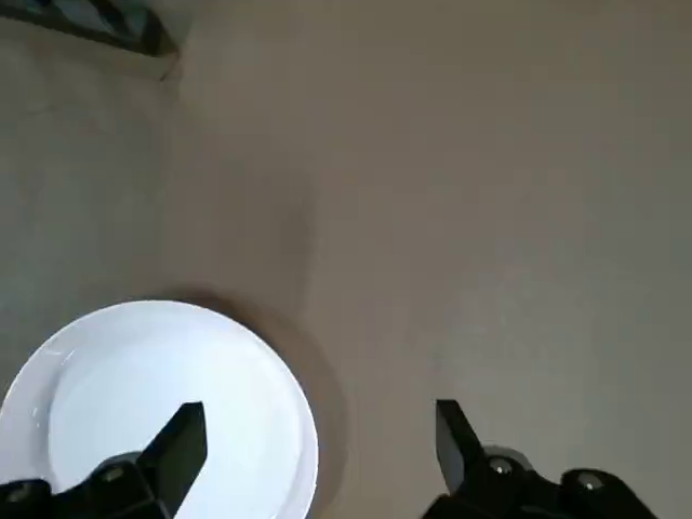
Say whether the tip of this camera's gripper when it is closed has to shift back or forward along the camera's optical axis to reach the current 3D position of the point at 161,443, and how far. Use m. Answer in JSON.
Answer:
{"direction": "back", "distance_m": 0.040}

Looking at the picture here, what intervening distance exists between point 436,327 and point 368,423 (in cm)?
7.4

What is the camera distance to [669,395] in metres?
0.268

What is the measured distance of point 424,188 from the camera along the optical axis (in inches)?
10.04

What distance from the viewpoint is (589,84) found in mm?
255

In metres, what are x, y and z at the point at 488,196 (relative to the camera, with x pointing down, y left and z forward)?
(-0.040, -0.086, 0.257)

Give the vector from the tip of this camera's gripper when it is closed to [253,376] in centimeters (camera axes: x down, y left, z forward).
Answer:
(1.6, 4.9, 10.0)

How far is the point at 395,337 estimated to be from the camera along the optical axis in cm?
26.0

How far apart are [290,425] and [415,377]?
83 millimetres

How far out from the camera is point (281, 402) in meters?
0.257

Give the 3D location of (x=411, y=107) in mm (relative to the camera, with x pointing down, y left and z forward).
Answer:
(-93, -39, 252)

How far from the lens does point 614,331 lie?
0.264 m

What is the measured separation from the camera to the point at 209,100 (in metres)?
0.248

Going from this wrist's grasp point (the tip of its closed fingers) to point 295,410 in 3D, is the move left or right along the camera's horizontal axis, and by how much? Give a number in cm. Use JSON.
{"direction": "left", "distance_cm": 2.3}

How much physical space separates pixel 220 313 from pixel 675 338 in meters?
0.289

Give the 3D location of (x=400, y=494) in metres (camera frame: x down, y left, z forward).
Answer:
(0.149, -0.034, 0.265)

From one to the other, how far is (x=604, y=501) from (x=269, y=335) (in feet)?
0.656

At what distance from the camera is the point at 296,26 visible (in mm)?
247

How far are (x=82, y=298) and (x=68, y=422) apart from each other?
0.077 m

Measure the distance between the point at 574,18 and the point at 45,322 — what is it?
1.217 feet

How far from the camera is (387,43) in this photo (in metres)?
0.250

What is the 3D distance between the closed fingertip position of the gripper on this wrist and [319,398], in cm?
11.0
